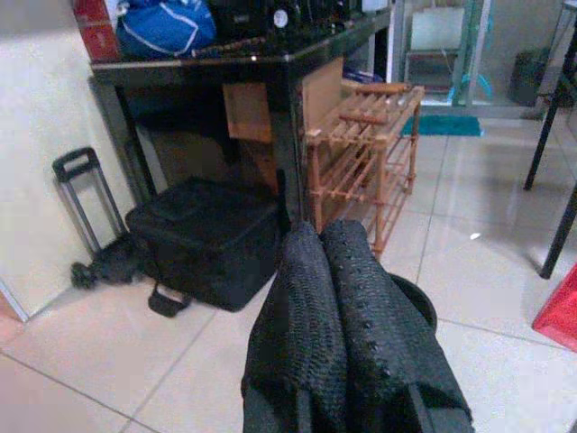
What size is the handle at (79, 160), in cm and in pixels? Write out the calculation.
Actual size: about 13.5 cm
Endpoints: (55, 173), (94, 154)
Size in the image = sqrt((94 - 55)^2 + (173 - 154)^2) = 43 px
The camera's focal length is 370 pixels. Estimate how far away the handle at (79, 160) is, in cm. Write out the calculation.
Depth = focal length * actual size / size in the image = 370 * 13.5 / 43 = 116.2 cm
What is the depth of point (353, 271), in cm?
7.1
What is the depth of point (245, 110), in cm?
108.9
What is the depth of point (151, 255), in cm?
109.8
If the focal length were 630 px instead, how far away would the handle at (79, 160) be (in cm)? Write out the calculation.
Depth = focal length * actual size / size in the image = 630 * 13.5 / 43 = 197.8 cm
